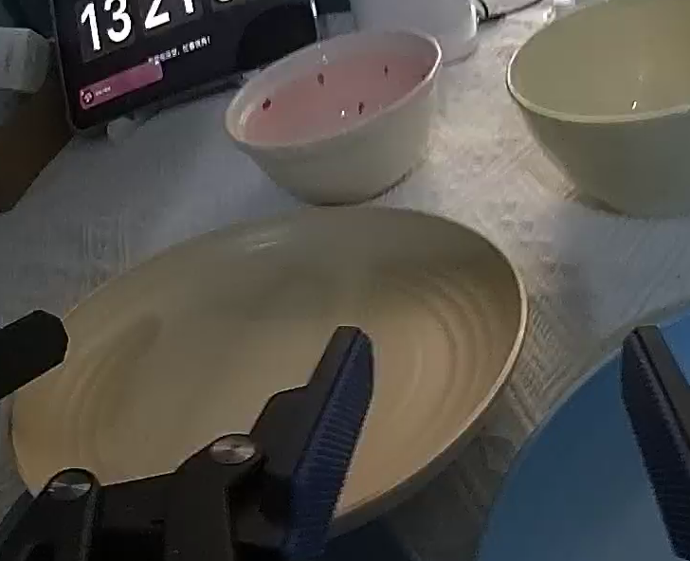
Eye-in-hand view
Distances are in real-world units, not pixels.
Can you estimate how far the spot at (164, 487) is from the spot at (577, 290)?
17.7 centimeters
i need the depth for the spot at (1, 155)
43.6 centimeters
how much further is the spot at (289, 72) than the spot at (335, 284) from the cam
8.3 centimeters
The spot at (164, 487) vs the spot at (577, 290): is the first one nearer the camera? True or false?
True
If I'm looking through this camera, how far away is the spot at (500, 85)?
34.1 centimeters
